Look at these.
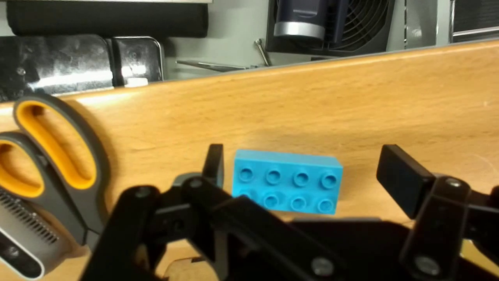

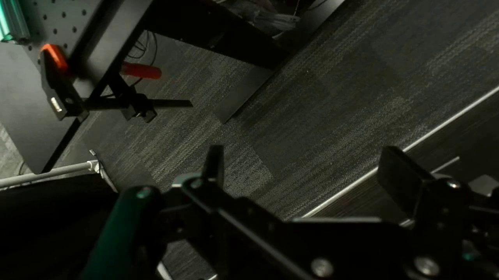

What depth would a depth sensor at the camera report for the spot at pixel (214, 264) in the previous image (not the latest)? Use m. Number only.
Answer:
0.104
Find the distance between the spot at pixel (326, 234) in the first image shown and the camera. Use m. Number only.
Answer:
0.088
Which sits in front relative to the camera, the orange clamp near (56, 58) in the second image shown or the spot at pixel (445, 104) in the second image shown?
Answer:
orange clamp near (56, 58) in the second image shown
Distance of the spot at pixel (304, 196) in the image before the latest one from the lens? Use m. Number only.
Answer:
0.197
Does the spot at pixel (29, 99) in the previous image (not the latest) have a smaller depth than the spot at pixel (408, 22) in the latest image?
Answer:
Yes
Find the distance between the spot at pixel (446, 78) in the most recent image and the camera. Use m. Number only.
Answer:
0.990
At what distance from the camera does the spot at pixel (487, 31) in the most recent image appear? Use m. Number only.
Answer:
0.931
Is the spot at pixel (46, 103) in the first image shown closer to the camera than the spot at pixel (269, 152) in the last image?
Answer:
Yes
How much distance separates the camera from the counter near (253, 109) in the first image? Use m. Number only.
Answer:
0.200
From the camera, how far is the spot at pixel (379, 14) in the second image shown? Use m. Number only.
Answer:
1.043
